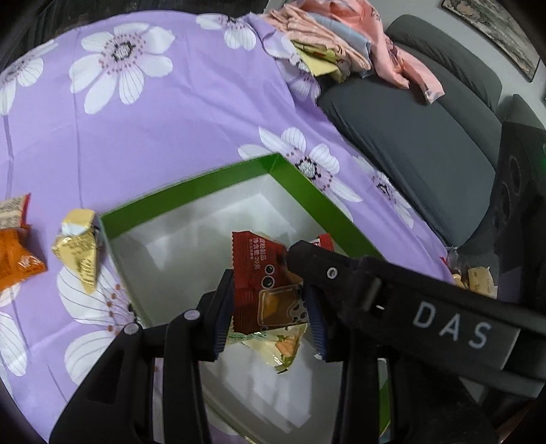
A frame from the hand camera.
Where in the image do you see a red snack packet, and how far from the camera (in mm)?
[259, 270], 116 millimeters
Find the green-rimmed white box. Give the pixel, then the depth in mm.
[191, 191], 180 millimeters
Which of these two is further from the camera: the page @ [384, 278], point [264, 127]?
There isn't a page in this view.
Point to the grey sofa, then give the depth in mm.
[410, 137], 481 millimeters
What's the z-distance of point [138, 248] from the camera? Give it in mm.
176 millimeters
